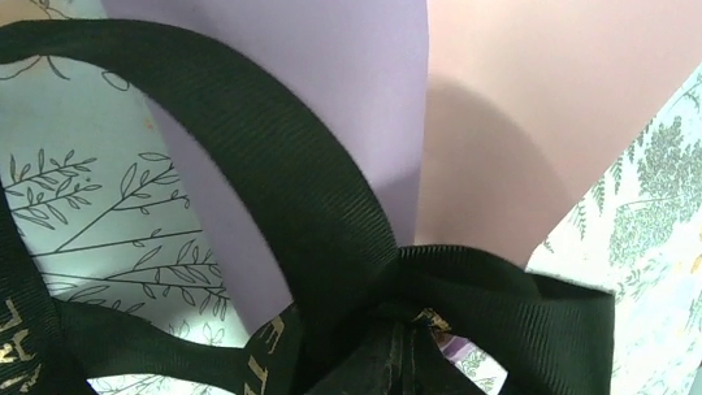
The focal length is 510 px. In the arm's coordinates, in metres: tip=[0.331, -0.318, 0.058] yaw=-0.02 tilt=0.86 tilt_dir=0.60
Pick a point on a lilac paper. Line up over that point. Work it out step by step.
Lilac paper: pixel (297, 16)
Where the gripper would land: (402, 318)
Error right in the image ~ -0.009 m
Error up in the image ~ 0.081 m
Image right, in the arm's axes = (cos(yaw), sin(yaw)) = (cos(-0.02), sin(-0.02)) = (1.000, -0.020)
Image up, in the arm's axes = (-sin(yaw), cos(yaw)) = (0.020, 1.000)
Move = error right * image right + error up * image up = -0.009 * (1.000, -0.020) + 0.081 * (0.020, 1.000) = (-0.007, 0.081) m
Goal = tip + move = (0.331, -0.318) + (-0.007, 0.081) = (0.324, -0.237) m
Length of the move = sqrt((-0.007)**2 + 0.081**2) = 0.081 m
Lined up already (within 0.02 m)? 0.081 >= 0.02, so no
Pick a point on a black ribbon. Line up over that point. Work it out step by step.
Black ribbon: pixel (549, 328)
Where the gripper would land: (402, 318)
Error right in the image ~ 0.002 m
Error up in the image ~ 0.017 m
Image right, in the arm's axes = (cos(yaw), sin(yaw)) = (cos(-0.02), sin(-0.02)) = (1.000, -0.020)
Image up, in the arm's axes = (-sin(yaw), cos(yaw)) = (0.020, 1.000)
Move = error right * image right + error up * image up = 0.002 * (1.000, -0.020) + 0.017 * (0.020, 1.000) = (0.002, 0.017) m
Goal = tip + move = (0.331, -0.318) + (0.002, 0.017) = (0.333, -0.301) m
Length of the move = sqrt(0.002**2 + 0.017**2) = 0.017 m
Lined up already (within 0.02 m)? 0.017 < 0.02, so yes
